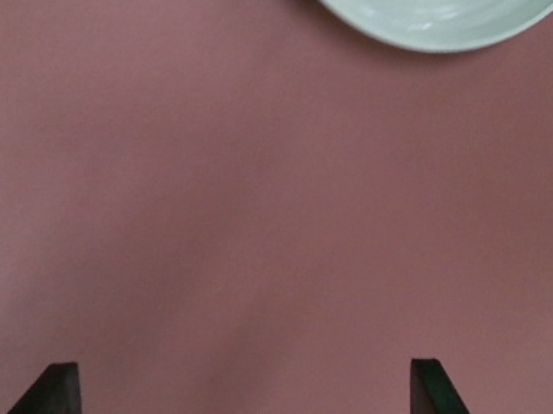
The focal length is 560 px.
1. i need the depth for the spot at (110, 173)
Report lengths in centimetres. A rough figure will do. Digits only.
29
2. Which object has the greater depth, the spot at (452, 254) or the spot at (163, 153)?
spot at (452, 254)
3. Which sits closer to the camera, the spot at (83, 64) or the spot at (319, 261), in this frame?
spot at (83, 64)
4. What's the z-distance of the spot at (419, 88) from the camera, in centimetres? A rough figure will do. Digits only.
31
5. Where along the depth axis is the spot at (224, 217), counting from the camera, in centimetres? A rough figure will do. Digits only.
31
